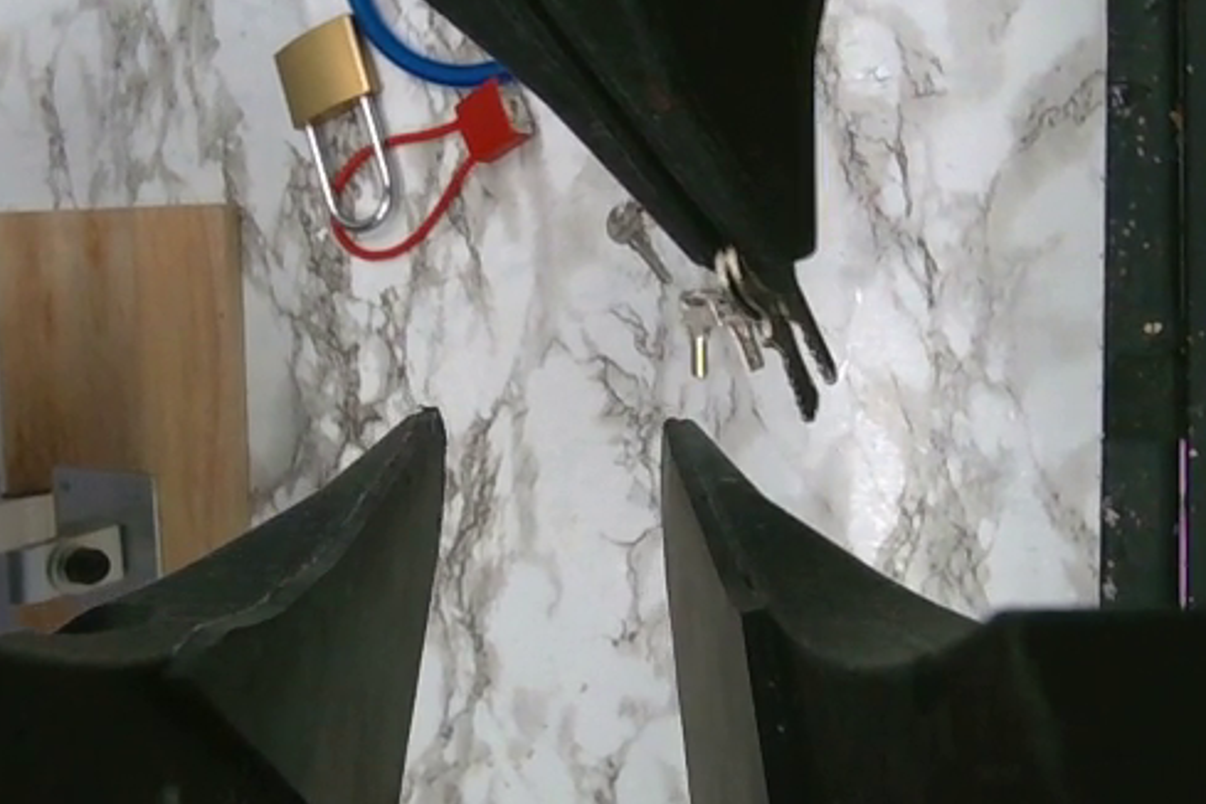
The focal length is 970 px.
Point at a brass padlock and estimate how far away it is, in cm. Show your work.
Pixel: (326, 65)
Endpoints: (312, 31), (376, 225)
Size in pixels = sqrt((376 - 312)^2 + (225 - 31)^2) = 204 px
Real size: about 11.1 cm
Distance from the camera = focal length * real size / size in pixels = 970 * 11.1 / 204 = 52.8 cm
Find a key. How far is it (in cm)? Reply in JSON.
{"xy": [699, 311], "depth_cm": 46.0}
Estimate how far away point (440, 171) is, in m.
0.517
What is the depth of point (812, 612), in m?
0.077
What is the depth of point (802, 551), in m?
0.093
